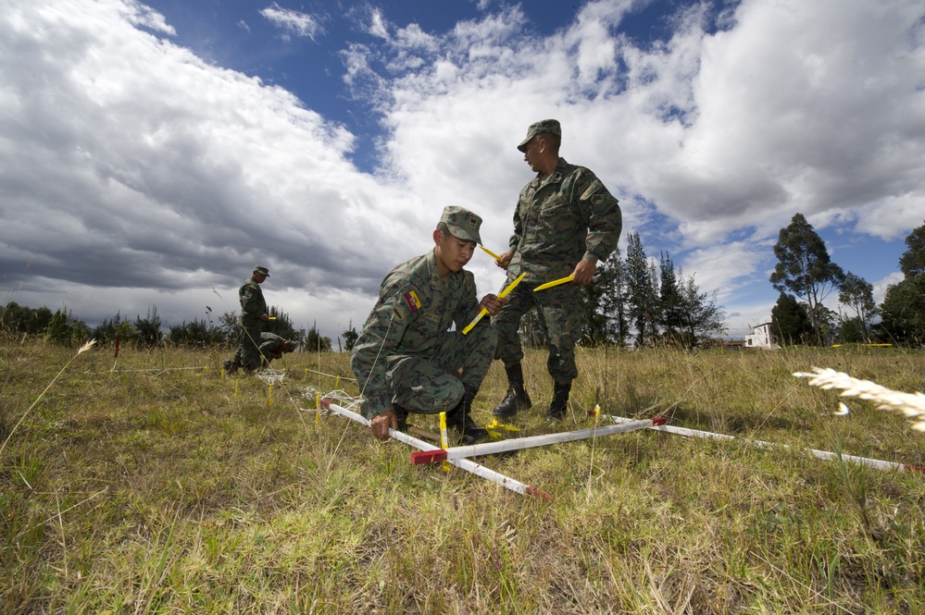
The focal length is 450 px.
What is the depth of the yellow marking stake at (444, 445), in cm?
252.1
